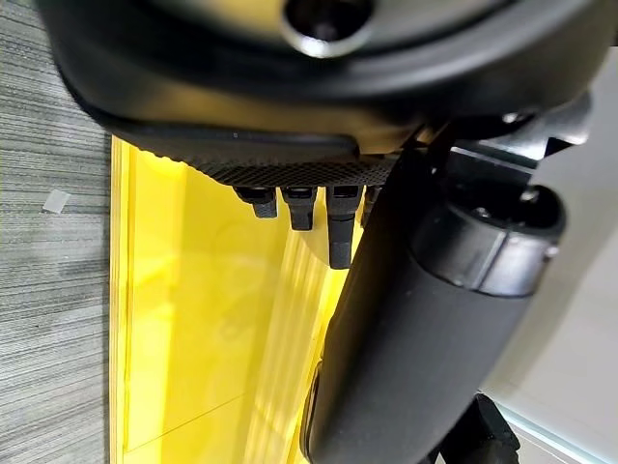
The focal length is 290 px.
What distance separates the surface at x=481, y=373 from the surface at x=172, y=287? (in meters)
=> 0.535 m
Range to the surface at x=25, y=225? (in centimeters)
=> 47.4 cm
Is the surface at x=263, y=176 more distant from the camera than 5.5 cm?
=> Yes
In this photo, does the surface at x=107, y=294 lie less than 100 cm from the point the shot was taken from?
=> Yes
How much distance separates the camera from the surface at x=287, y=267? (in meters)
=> 0.240 m
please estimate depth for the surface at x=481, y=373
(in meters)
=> 0.063 m
